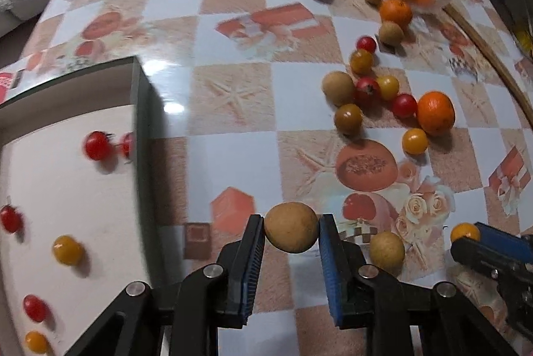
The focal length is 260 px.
the tan round fruit near (290, 224) how wide
1) 24 mm
2) 35 mm
=> 1)
Of the two, the orange near (435, 116) and the tan round fruit near (290, 224), which is closest to the camera?
1) the orange
2) the tan round fruit
=> 2)
please estimate depth for the wooden stick
1) 259 mm
2) 157 mm
=> 1)
